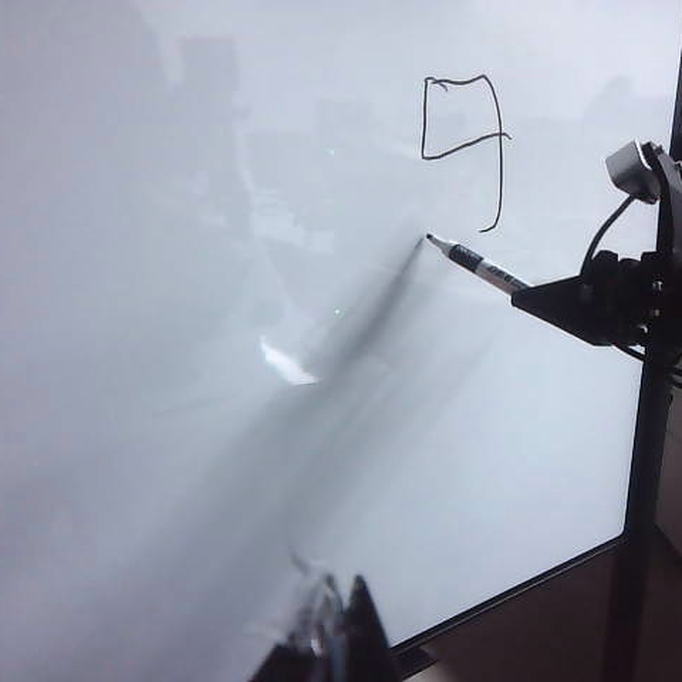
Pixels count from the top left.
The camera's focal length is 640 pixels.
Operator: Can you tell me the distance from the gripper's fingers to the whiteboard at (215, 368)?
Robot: Around 37.0 cm, I'd say.
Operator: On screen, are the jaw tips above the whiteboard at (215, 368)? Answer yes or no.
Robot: No.
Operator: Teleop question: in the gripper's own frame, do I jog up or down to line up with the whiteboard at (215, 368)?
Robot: Move the gripper down.
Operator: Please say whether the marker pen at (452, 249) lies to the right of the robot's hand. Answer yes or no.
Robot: yes
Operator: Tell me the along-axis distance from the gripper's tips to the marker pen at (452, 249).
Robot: Looks like 42.0 cm.
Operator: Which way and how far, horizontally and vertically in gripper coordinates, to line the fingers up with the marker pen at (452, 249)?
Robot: Move 4.5 cm right and 10.4 cm down.
